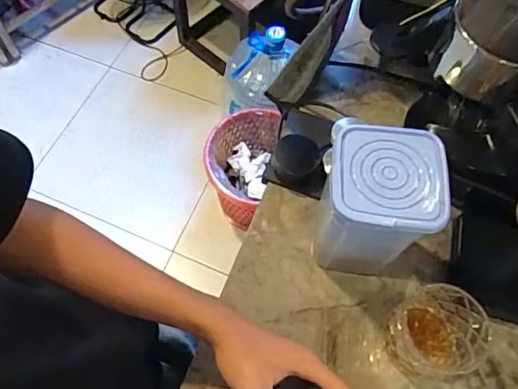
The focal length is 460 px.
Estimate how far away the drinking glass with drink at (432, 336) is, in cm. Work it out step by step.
Edge pixels: (387, 330), (489, 330)
Physical size ~ 11.2 cm
Apparent size = 489 - 387 = 102 px
Distance = focal length * physical size / apparent size = 460 * 11.2 / 102 = 50.5 cm
